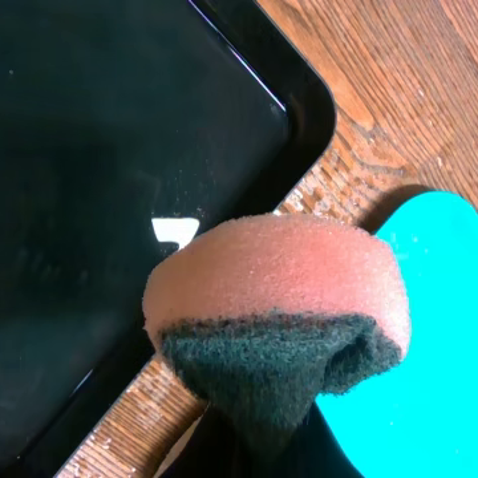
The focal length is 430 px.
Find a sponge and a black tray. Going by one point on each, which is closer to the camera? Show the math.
Sponge: at (276, 300), depth ≈ 6.8 cm
Black tray: at (55, 120), depth ≈ 20.9 cm
Depths: 6.8 < 20.9
Answer: sponge
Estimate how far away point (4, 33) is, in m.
0.196
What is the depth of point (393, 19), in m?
0.269
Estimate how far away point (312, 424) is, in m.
0.069
